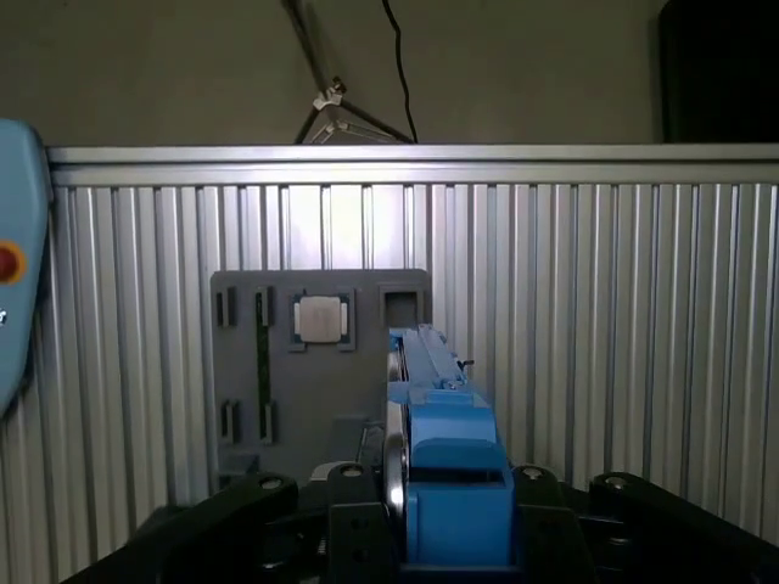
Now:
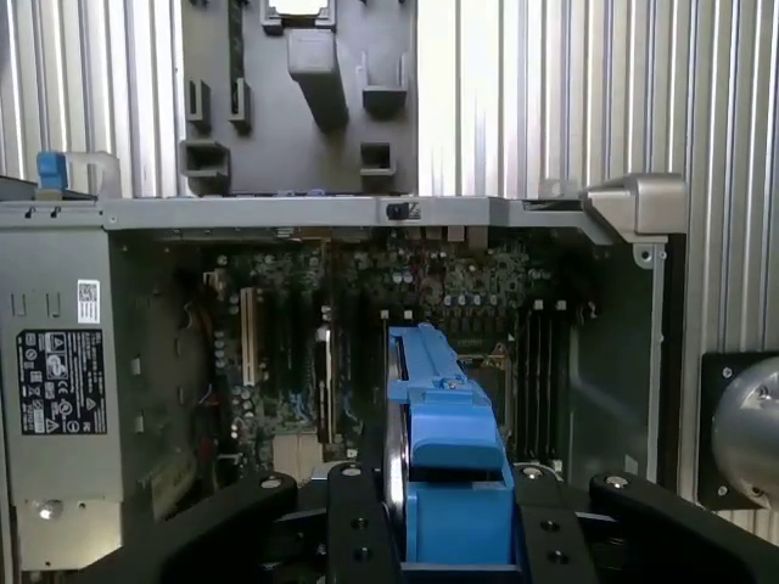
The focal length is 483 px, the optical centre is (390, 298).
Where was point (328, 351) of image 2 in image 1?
out of view
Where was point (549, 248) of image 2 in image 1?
hidden
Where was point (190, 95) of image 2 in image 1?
[222, 421]
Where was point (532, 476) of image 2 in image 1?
on the gripper
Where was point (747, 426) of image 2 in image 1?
out of view
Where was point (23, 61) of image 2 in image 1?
[68, 374]
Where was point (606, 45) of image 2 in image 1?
[609, 351]
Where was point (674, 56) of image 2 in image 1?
[672, 360]
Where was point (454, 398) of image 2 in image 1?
on the gripper
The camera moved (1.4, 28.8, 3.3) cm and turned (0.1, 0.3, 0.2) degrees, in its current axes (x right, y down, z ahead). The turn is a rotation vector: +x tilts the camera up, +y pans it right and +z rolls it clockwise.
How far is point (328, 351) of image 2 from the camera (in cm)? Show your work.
Match in image 1: out of view, so can't triangulate
Depth ~ 36.0 cm
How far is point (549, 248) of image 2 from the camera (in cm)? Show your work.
Match in image 1: hidden, so can't triangulate
Depth ~ 42.8 cm
